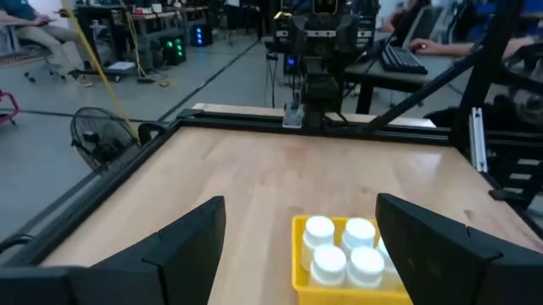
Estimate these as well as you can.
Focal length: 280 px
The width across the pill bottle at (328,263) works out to 39 mm.
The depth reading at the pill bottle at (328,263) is 302 mm.
